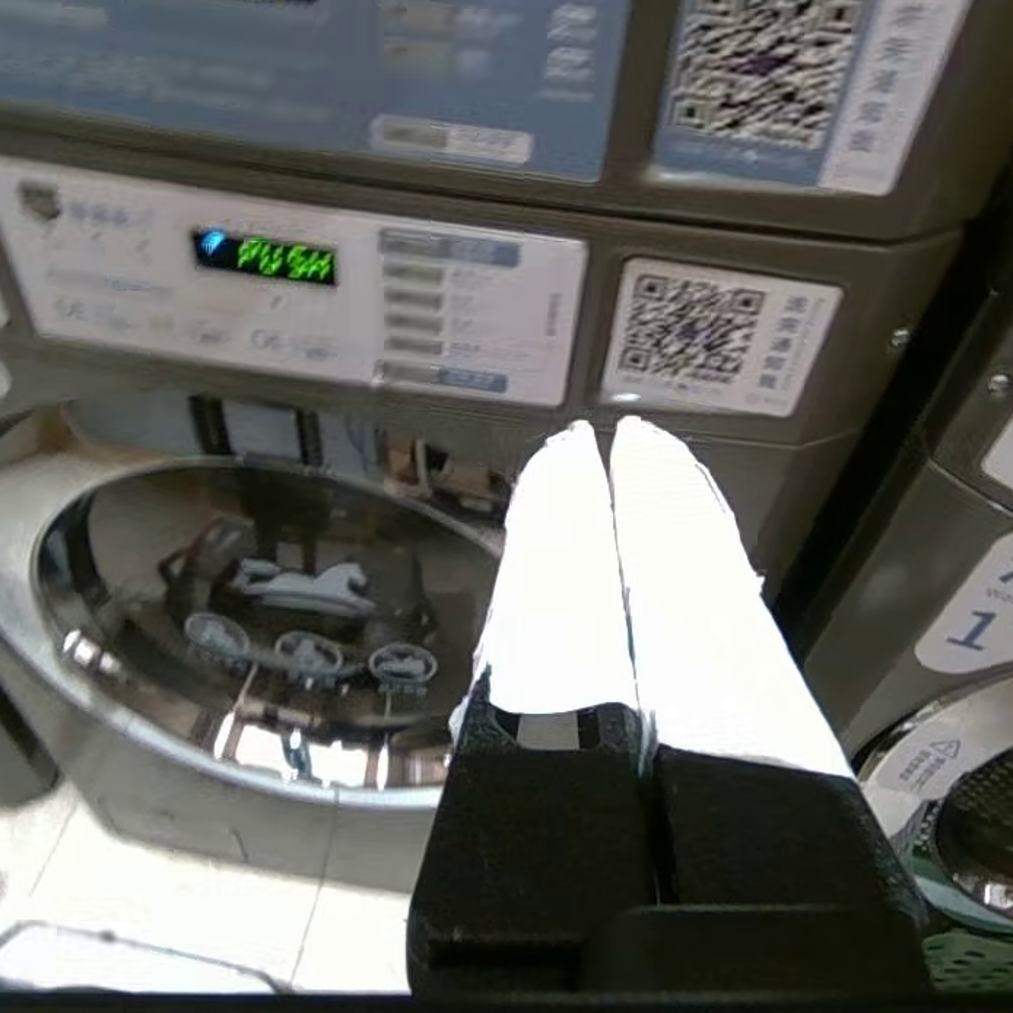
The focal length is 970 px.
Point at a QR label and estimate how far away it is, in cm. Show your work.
Pixel: (721, 329)
Opposite edges: (613, 327), (815, 358)
Size in the image = √((815 - 613)² + (358 - 327)²) = 204 px
Actual size ≈ 10.0 cm
Depth = focal length · actual size / size in the image = 970 · 10.0 / 204 = 47.5 cm
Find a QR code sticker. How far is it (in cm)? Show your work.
Pixel: (767, 29)
Opposite edges: (680, 46), (847, 74)
Size in the image = √((847 - 680)² + (74 - 46)²) = 169 px
Actual size ≈ 6.4 cm
Depth = focal length · actual size / size in the image = 970 · 6.4 / 169 = 36.7 cm
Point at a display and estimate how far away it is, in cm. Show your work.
Pixel: (254, 256)
Opposite edges: (194, 245), (335, 268)
Size in the image = √((335 - 194)² + (268 - 245)²) = 143 px
Actual size ≈ 6.7 cm
Depth = focal length · actual size / size in the image = 970 · 6.7 / 143 = 45.4 cm
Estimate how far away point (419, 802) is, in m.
0.912
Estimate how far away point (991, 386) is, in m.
0.476
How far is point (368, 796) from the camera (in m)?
0.919
